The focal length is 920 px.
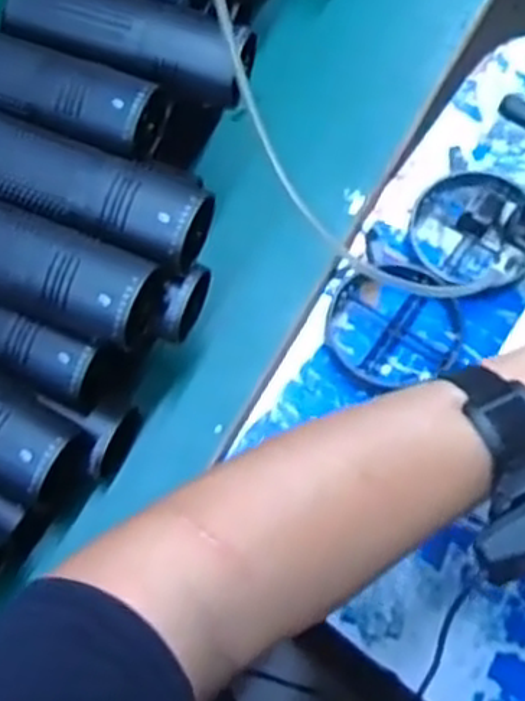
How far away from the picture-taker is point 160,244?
0.538 m

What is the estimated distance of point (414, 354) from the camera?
689mm

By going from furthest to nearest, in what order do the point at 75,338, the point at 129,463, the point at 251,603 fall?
the point at 129,463 > the point at 75,338 > the point at 251,603

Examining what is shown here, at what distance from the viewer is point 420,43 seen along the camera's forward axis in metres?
0.773

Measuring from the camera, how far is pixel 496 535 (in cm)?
44.4

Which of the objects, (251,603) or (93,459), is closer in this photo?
(251,603)

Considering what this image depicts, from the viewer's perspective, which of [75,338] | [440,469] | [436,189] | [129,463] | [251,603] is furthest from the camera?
[436,189]

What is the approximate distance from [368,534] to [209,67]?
1.058 feet

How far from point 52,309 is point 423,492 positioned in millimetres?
231

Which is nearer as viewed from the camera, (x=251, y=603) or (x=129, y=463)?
(x=251, y=603)

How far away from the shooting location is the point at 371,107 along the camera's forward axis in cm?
75.0

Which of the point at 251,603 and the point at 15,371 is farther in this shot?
the point at 15,371

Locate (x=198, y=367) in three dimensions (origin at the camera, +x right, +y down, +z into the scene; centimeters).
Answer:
(-4.6, 1.2, 66.3)

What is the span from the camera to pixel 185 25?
0.585 metres

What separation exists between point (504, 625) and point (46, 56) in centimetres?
47.0

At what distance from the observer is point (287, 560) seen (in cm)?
40.1

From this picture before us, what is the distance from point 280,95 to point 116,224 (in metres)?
0.259

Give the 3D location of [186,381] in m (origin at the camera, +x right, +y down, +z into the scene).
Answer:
(-0.054, 0.022, 0.659)

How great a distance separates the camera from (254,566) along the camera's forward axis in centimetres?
39.3

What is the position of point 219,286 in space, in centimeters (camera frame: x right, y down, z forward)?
(-3.2, -4.8, 68.8)

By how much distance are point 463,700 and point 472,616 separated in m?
0.051

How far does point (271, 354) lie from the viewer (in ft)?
2.204

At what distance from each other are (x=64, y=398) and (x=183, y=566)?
206 mm
